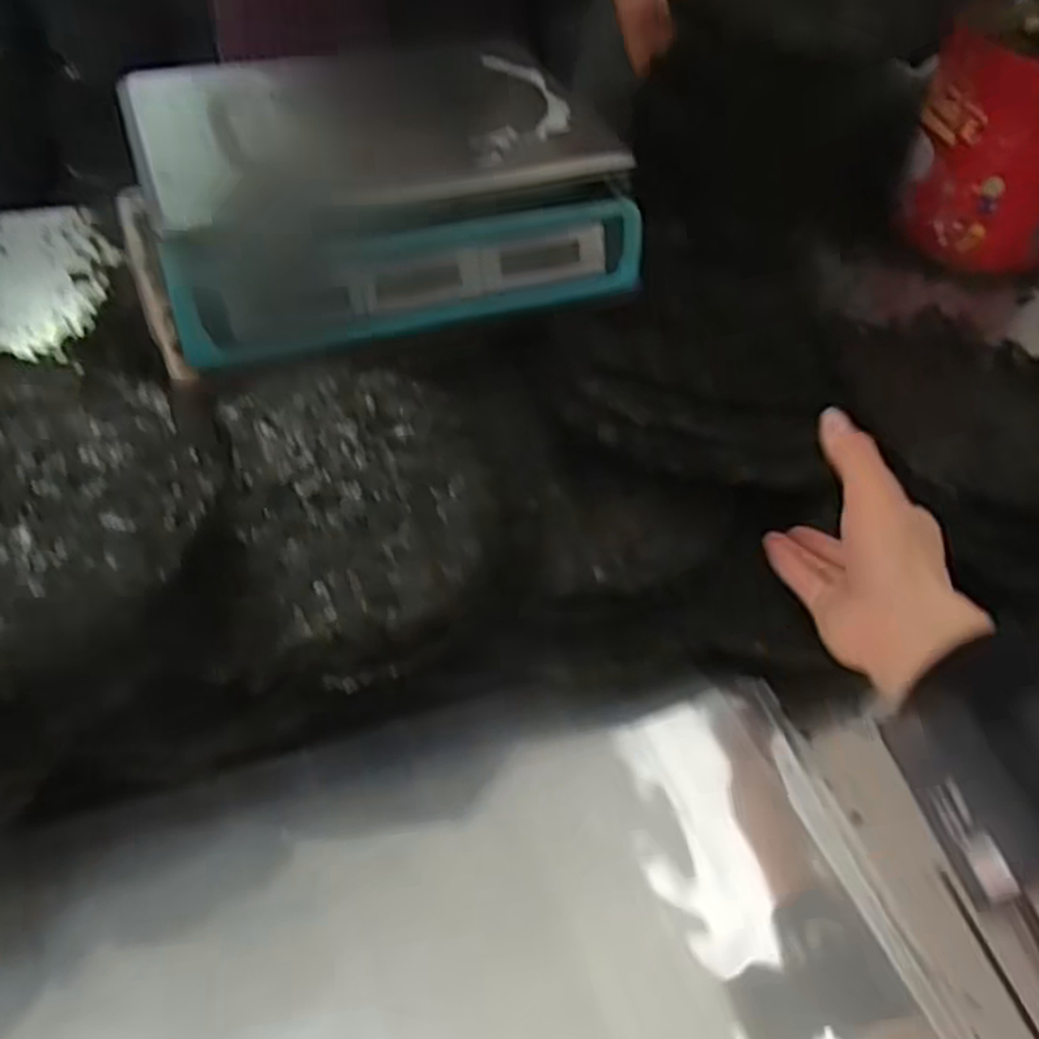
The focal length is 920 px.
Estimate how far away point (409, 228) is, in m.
0.62
